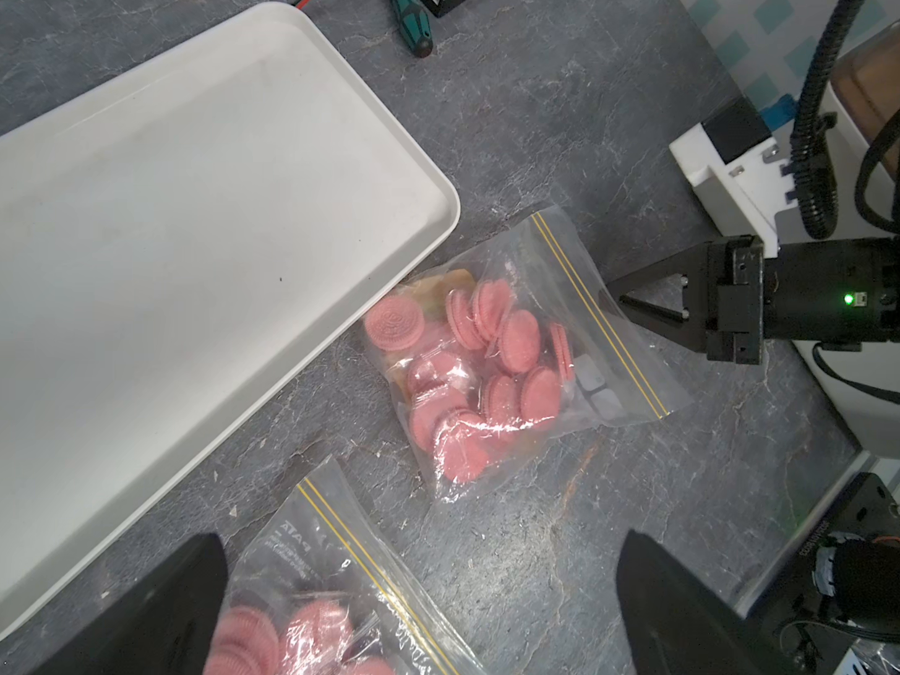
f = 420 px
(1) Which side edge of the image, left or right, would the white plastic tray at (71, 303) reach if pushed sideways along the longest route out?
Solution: right
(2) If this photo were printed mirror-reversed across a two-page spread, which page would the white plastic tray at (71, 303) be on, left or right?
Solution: right
